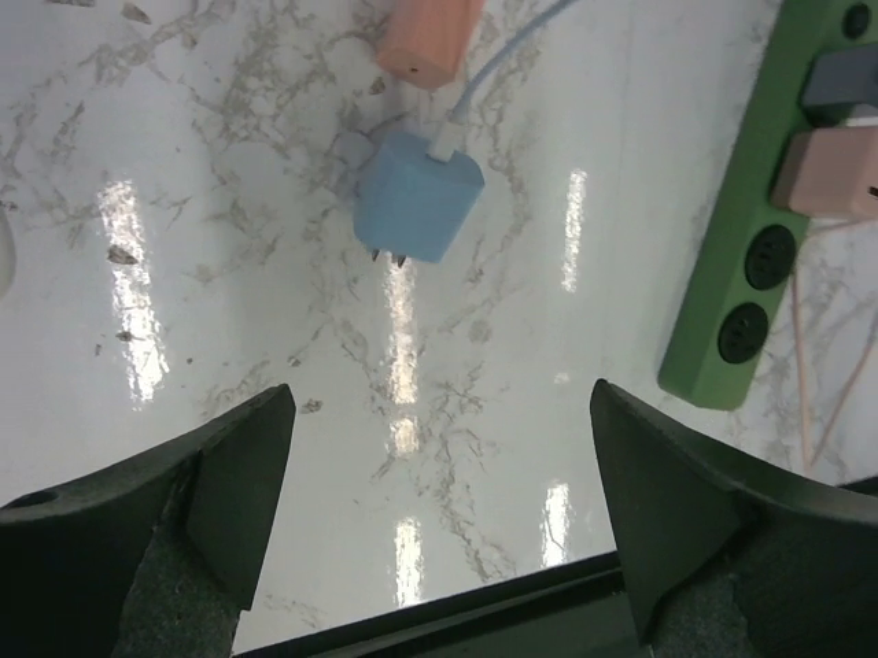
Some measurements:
Measured from the fingertips, the pale blue plug at (416, 204) is 96 millimeters away.
Measured from the fingertips, the pink USB plug at (421, 51) is 129 millimeters away.
Measured from the fingertips, the green power strip is 220 millimeters away.
